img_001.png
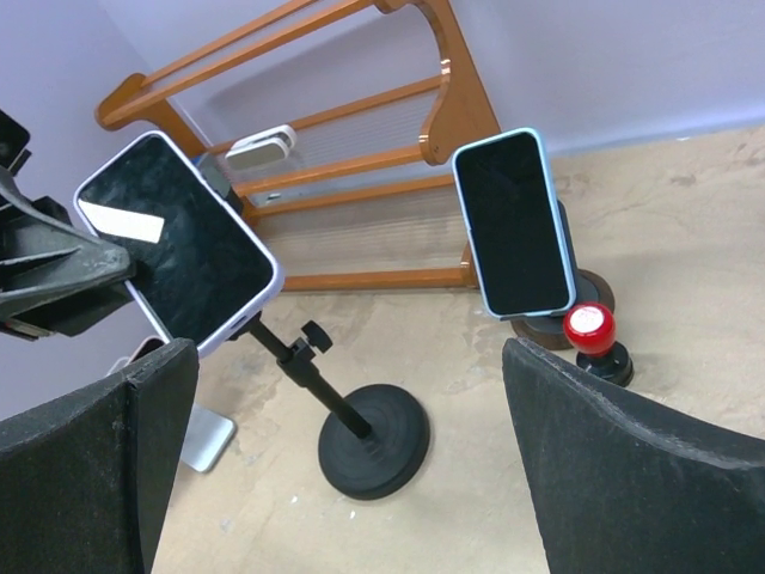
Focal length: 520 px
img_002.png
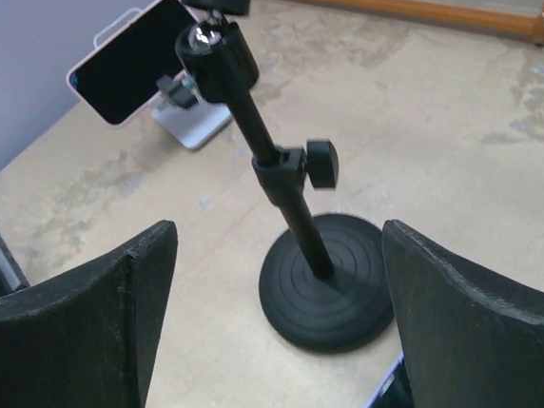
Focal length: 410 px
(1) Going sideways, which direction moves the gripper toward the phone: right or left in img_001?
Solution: right
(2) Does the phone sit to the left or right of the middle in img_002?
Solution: left
